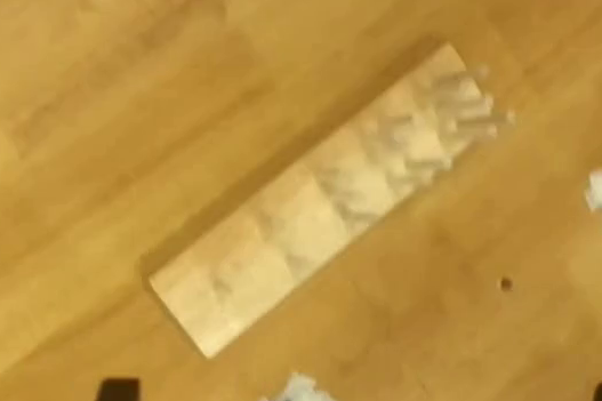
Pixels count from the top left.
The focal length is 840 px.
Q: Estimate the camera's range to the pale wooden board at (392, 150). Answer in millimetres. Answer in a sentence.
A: The depth of the pale wooden board at (392, 150) is 454 mm.
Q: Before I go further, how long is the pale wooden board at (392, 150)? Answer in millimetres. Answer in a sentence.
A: The longest measurement of the pale wooden board at (392, 150) is around 213 mm.
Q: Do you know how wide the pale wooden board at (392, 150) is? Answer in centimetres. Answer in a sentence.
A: To grasp the pale wooden board at (392, 150), the gripper must open about 5.2 cm.
